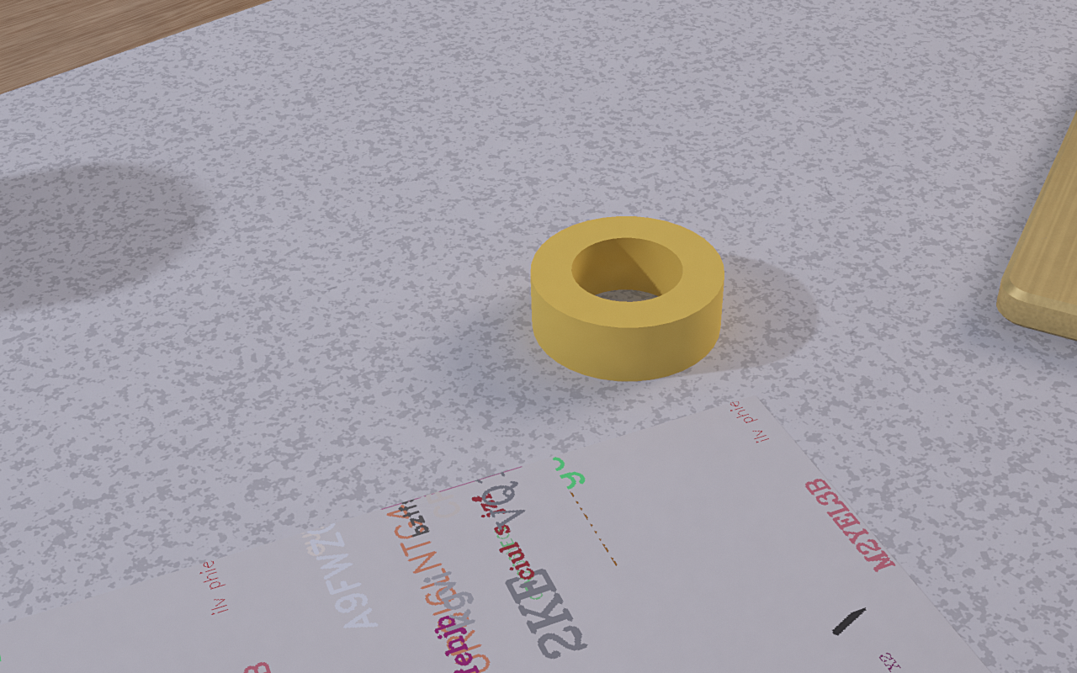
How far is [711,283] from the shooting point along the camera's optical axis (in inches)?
15.02

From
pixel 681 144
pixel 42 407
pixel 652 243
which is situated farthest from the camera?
pixel 681 144

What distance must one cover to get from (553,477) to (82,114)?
266 mm

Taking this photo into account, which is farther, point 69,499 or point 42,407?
point 42,407

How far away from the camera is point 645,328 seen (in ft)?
1.204

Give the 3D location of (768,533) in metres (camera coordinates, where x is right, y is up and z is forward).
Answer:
(0.056, -0.048, 0.331)

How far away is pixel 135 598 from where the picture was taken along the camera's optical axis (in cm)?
31.9

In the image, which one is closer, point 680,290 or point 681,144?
point 680,290

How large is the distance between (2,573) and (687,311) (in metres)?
0.188

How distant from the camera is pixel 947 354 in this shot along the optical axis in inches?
15.13

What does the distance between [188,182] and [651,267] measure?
171 mm

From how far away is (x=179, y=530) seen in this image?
1.105 feet

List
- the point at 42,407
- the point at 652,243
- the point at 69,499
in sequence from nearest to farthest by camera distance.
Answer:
the point at 69,499, the point at 42,407, the point at 652,243

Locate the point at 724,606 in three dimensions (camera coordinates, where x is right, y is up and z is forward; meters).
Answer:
(0.043, -0.062, 0.313)

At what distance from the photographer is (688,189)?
457 mm

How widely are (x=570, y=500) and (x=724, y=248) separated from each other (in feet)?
0.402

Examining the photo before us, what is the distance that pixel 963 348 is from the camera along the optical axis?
1.267 ft

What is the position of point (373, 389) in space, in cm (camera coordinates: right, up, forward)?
(-4.6, -1.5, 37.8)

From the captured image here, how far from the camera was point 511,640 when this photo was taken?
307 mm

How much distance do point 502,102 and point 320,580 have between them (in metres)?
0.240

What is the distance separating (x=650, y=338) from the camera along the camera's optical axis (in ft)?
1.212
